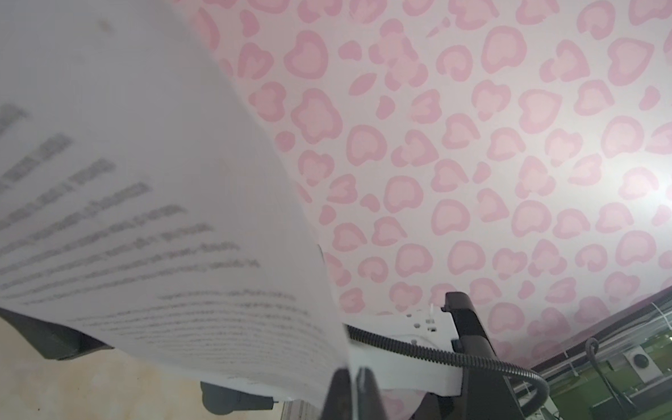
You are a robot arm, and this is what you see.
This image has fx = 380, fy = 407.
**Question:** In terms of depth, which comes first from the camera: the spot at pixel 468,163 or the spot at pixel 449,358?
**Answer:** the spot at pixel 449,358

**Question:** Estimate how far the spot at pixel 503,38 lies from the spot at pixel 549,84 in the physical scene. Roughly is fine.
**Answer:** roughly 108 mm

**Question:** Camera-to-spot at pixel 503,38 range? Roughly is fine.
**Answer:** roughly 572 mm

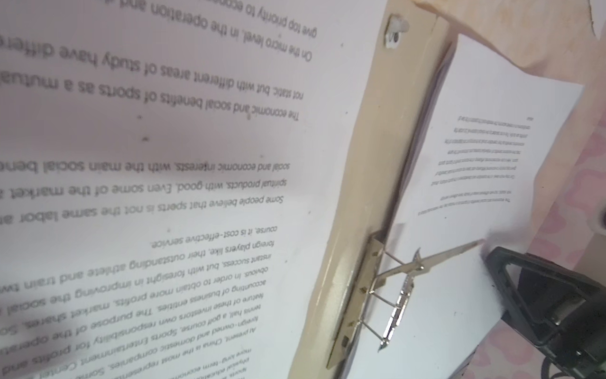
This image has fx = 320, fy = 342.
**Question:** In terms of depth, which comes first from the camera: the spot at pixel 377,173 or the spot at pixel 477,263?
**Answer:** the spot at pixel 377,173

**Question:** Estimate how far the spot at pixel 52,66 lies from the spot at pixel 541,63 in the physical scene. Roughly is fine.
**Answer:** roughly 356 mm

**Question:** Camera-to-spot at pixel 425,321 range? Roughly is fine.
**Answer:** roughly 324 mm

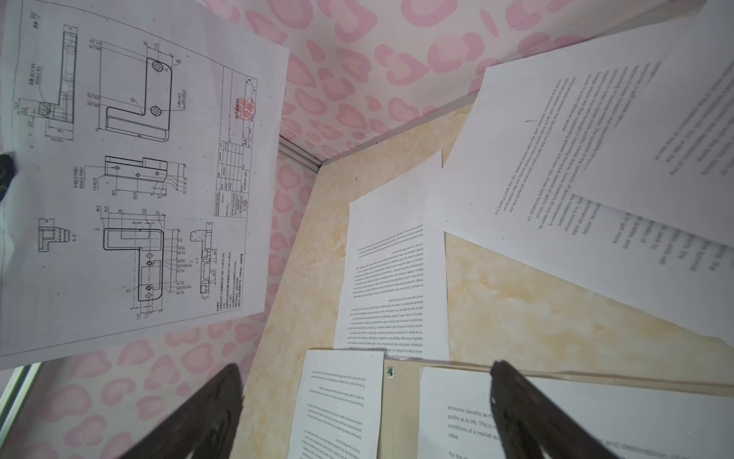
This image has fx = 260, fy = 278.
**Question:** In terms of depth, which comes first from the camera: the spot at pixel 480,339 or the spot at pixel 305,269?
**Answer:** the spot at pixel 480,339

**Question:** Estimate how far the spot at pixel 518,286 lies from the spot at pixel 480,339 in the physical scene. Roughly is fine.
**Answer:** roughly 57 mm

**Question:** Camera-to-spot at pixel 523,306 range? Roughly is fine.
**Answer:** roughly 220 mm

